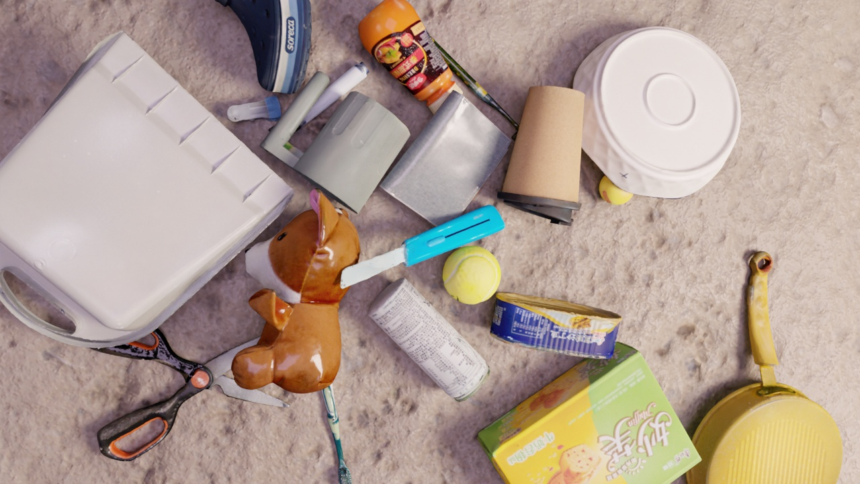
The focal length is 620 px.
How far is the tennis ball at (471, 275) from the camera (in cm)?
68.8
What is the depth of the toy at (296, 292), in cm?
62.6
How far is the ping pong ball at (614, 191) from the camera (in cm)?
72.3
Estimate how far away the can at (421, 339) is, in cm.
68.9
